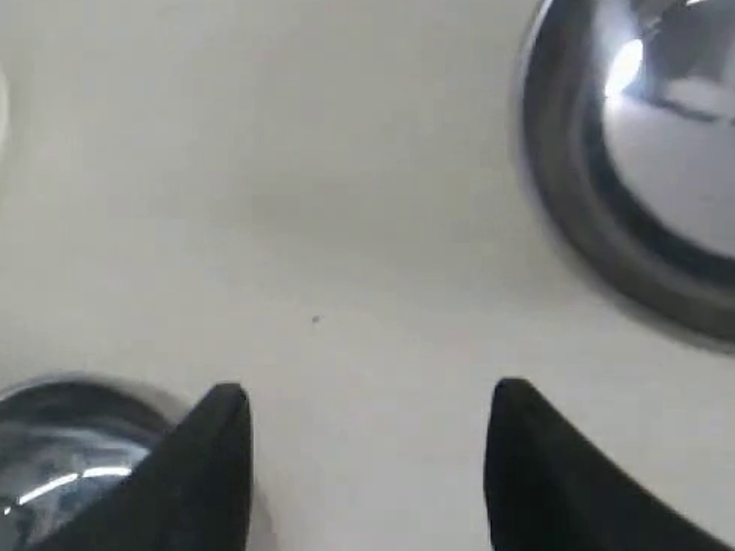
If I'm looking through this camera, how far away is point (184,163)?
314 millimeters

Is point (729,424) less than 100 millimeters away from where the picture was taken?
no

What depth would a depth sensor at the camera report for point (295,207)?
293 millimeters

